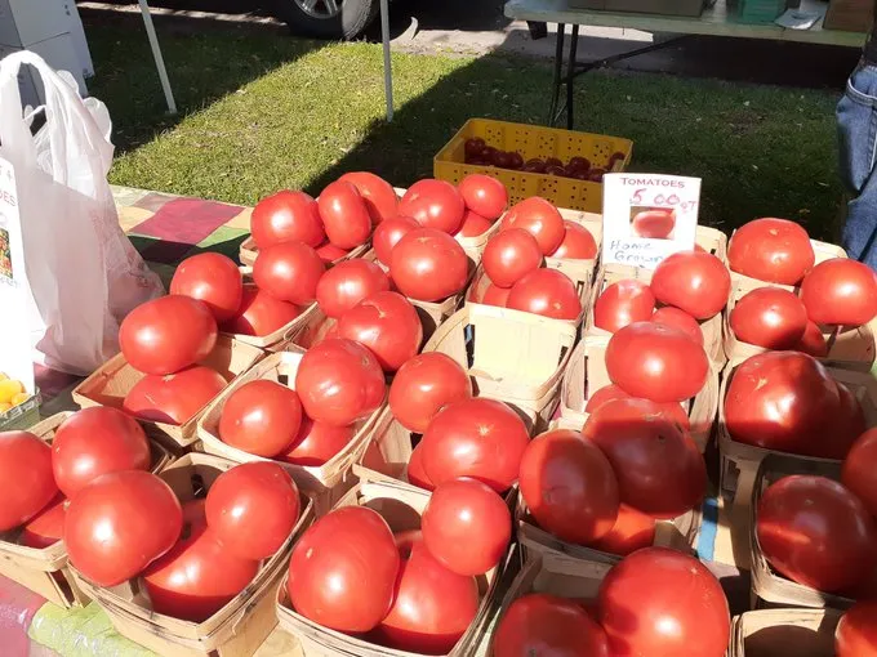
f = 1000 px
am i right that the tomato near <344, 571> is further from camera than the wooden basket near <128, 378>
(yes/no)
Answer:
no
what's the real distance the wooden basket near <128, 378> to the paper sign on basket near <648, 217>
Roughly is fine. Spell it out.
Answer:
fifty-four centimetres
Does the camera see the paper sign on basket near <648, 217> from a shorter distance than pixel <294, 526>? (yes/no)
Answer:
no
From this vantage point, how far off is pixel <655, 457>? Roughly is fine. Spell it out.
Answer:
seventy-eight centimetres
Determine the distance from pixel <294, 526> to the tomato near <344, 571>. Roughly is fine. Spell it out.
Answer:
eight centimetres
